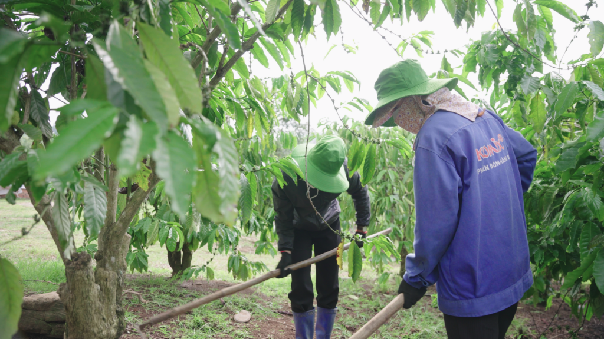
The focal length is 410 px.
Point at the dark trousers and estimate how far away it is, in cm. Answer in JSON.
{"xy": [322, 270], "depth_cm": 249.6}
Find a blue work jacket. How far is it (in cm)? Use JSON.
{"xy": [470, 213], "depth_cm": 131.4}
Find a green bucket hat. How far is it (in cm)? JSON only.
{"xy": [404, 86], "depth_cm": 148.6}
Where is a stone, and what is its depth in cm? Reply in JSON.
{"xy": [43, 315], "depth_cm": 180.3}
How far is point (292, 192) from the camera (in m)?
2.367
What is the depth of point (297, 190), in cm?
235.5
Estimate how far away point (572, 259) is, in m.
2.004
